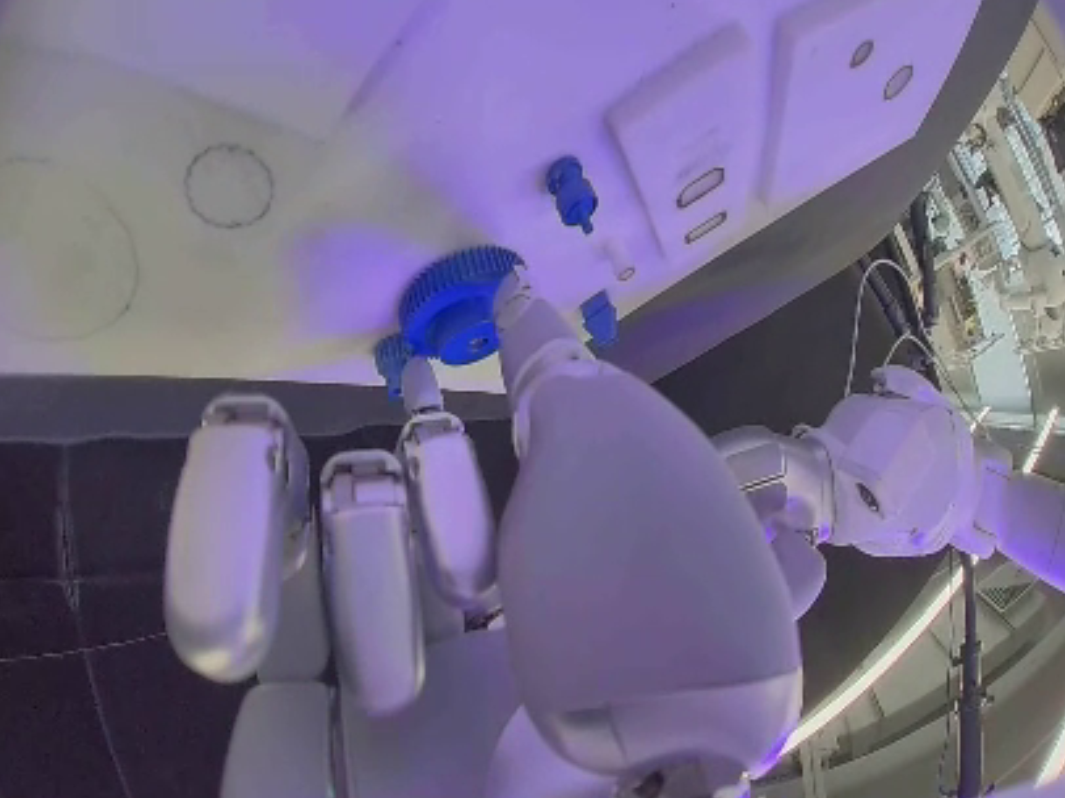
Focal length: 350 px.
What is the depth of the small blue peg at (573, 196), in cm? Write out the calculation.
Actual span ~ 2.3 cm
Endpoints: (556, 162), (591, 232)
Span in the image = sqrt((591 - 556)**2 + (232 - 162)**2) = 78 px
Depth = focal length * actual span / span in the image = 350 * 2.3 / 78 = 10.3 cm
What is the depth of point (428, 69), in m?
0.066
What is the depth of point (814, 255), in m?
0.301
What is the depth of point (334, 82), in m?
0.050
